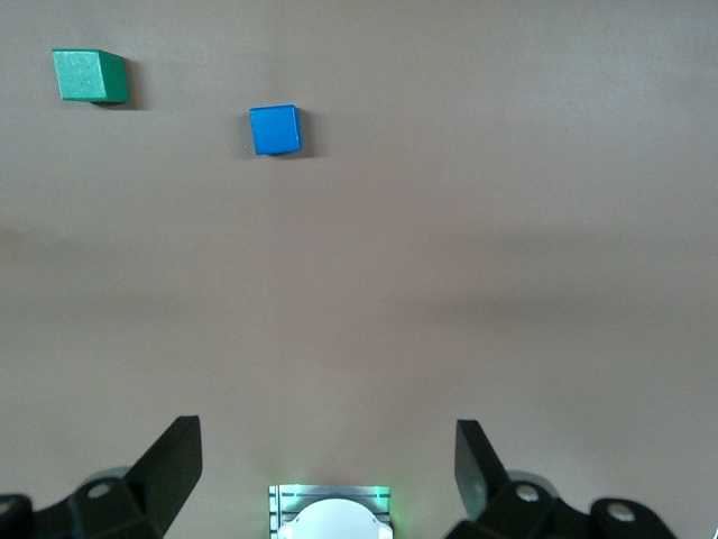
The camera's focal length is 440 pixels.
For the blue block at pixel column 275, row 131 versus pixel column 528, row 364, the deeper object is pixel column 528, row 364.
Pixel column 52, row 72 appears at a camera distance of 490 mm.
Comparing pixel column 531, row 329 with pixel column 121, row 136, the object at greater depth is pixel column 531, row 329.
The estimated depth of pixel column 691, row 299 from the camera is 599 mm.
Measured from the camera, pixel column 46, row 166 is 522 mm away.
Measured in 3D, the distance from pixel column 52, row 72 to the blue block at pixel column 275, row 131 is 271 mm.
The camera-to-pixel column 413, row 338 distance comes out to 605 mm.
